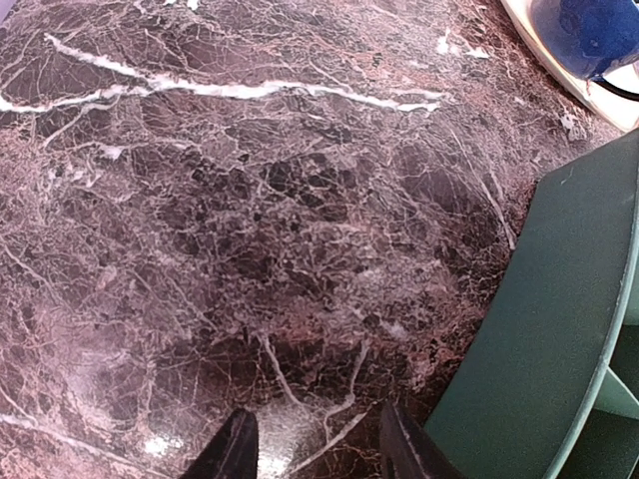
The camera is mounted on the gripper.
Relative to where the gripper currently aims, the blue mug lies 177 mm right and 152 mm up.
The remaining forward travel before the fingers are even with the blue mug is 143 mm.
